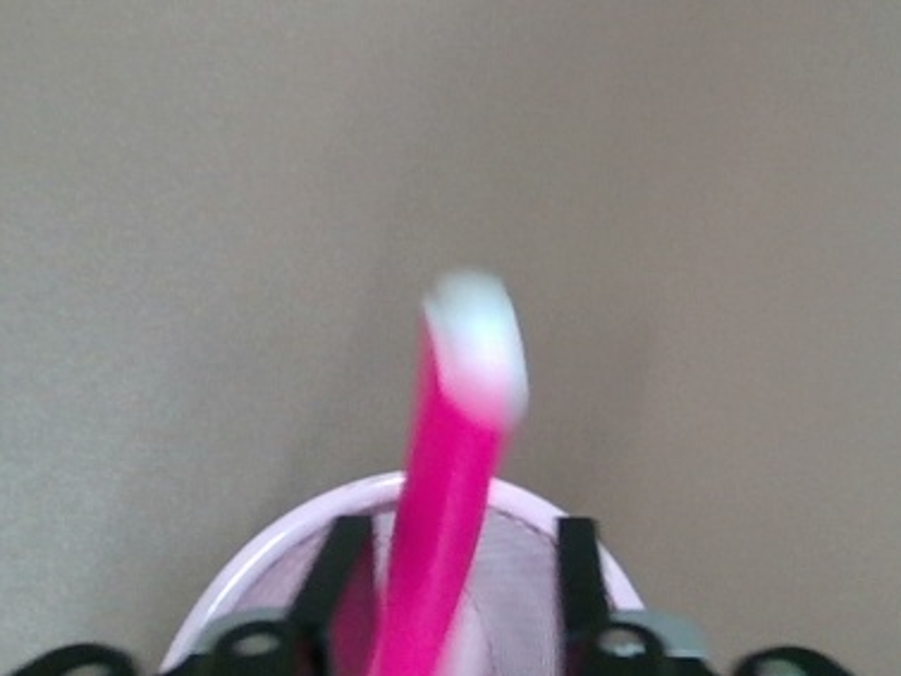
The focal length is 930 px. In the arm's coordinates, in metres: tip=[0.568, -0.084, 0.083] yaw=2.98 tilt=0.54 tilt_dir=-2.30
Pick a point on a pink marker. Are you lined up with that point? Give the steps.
Pink marker: pixel (438, 531)
Going straight down, the gripper lands at: (463, 570)
Gap right in the picture ≈ -0.005 m
Gap up in the picture ≈ 0.006 m
Picture right, in the arm's axes = (cos(yaw), sin(yaw)) = (cos(2.98), sin(2.98)) = (-0.987, 0.161)
Picture up, in the arm's axes = (-sin(yaw), cos(yaw)) = (-0.161, -0.987)
Move = gap right × picture right + gap up × picture up = -0.005 × (-0.987, 0.161) + 0.006 × (-0.161, -0.987) = (0.004, -0.007) m
New position = tip + move = (0.568, -0.084) + (0.004, -0.007) = (0.572, -0.091) m
Length of the move = √(0.004² + (-0.007)²) = 0.008 m
Lined up (within 0.02 m)? 0.008 < 0.02, so yes
